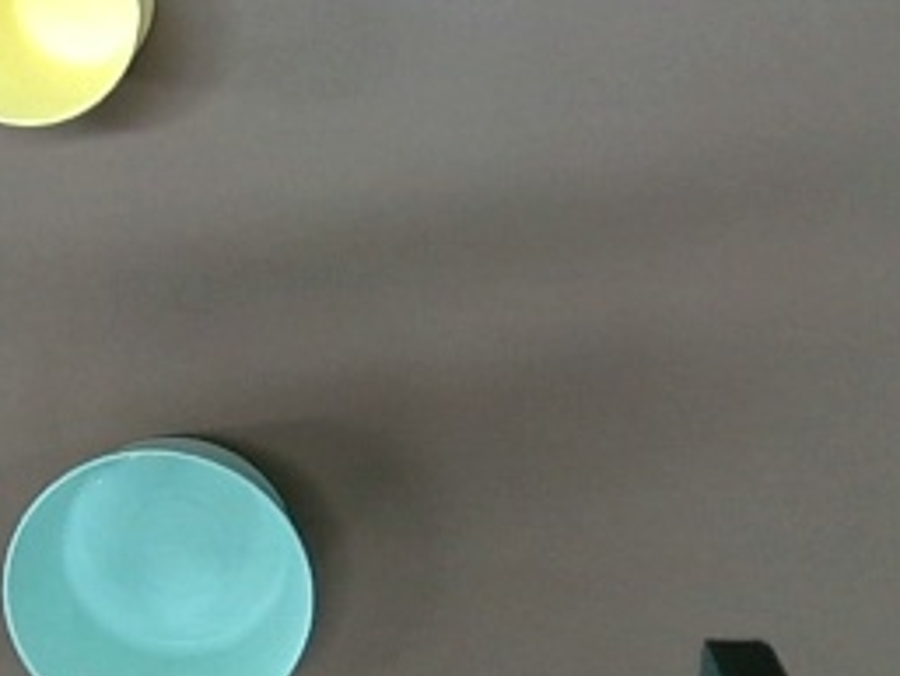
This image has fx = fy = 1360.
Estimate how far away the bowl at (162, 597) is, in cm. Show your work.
True size ≈ 11.6 cm
Edge pixels: (22, 662), (294, 526)
Size in pixels = √((294 − 22)² + (662 − 526)²) = 304 px
Distance from the camera = focal length × true size / size in pixels = 1360 × 11.6 / 304 = 51.9 cm
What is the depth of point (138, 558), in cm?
55.2
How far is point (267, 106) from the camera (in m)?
0.539
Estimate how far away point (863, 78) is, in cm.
52.8
